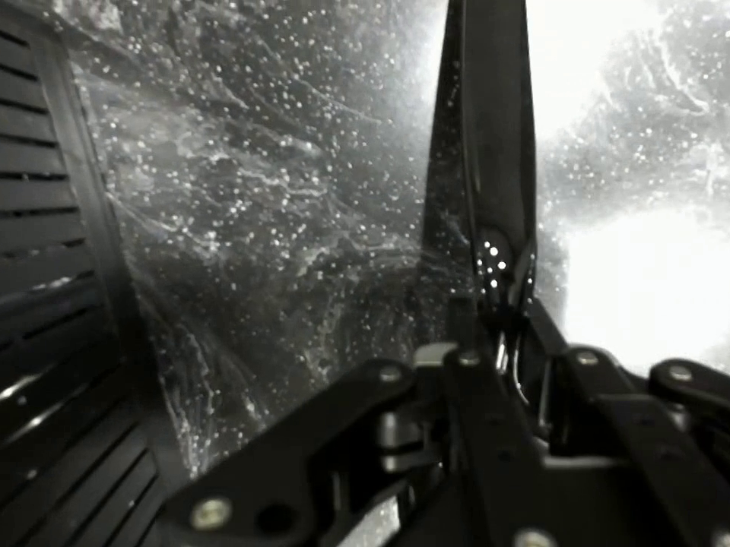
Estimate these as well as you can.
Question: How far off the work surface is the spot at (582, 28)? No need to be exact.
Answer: It's 0mm up.

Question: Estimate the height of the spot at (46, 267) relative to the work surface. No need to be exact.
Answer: Its height is 50mm.

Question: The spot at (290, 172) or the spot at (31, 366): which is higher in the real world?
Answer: It's the spot at (31, 366).

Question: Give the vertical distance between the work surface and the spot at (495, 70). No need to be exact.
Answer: Its height is 34mm.

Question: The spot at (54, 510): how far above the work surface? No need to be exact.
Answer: It's 79mm up.

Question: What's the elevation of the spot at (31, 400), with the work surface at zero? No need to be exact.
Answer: Its height is 73mm.

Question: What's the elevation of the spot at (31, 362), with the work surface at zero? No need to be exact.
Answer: It's 68mm up.

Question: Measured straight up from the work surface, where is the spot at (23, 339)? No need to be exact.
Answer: Its height is 68mm.

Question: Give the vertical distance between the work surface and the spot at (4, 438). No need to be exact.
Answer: Its height is 85mm.

